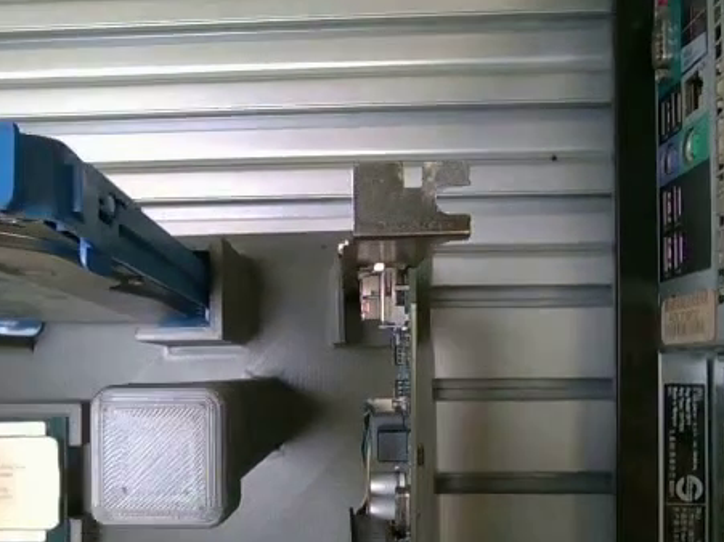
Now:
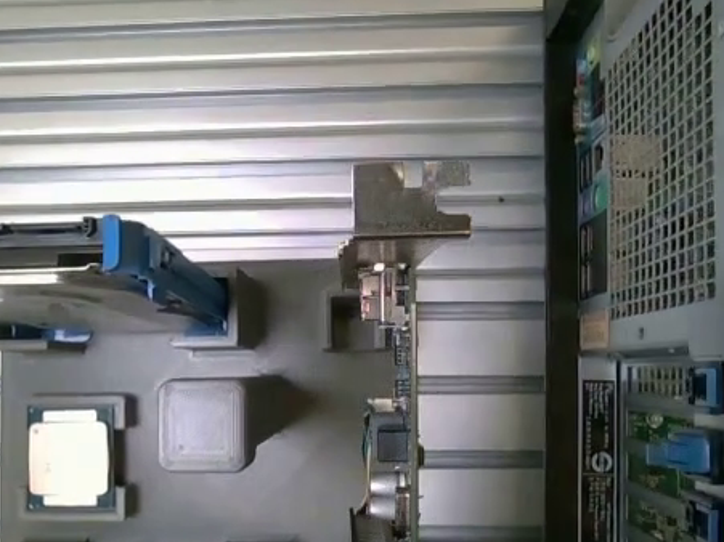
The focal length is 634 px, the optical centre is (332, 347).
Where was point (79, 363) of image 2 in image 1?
[26, 362]
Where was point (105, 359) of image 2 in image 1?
[58, 358]
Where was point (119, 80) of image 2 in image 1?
[79, 13]
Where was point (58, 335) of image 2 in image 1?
[0, 328]
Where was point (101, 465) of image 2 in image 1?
[52, 491]
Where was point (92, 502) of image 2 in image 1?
[40, 538]
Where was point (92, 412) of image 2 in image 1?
[41, 424]
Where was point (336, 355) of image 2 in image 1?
[348, 352]
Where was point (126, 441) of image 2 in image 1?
[83, 461]
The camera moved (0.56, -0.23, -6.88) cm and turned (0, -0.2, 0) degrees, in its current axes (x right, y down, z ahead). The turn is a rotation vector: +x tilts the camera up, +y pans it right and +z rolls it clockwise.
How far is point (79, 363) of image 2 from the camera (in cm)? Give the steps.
Match in image 1: (26, 362)
Lens distortion: small
Without the rotation = (26, 362) rotated by (0, 0.2, 0) degrees = (29, 362)
Parallax in x = 29 - 79 = -50 px
Pixels from centre = 29 - 332 = -303 px
Depth = (focal length * move right - pixels from centre * move ahead) / parallax = (634 * 0.56 - (-303) * (-6.88)) / (-50) = (355.04 - 2084.64) / (-50) = -1729.6 / (-50) = 34.6 cm
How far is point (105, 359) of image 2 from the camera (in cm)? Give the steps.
Match in image 1: (58, 358)
Lens distortion: small
Without the rotation = (58, 358) rotated by (0, 0.2, 0) degrees = (61, 358)
Parallax in x = 61 - 105 = -44 px
Pixels from centre = 61 - 332 = -271 px
Depth = (focal length * move right - pixels from centre * move ahead) / parallax = (634 * 0.56 - (-271) * (-6.88)) / (-44) = (355.04 - 1864.48) / (-44) = -1509.44 / (-44) = 34.3 cm
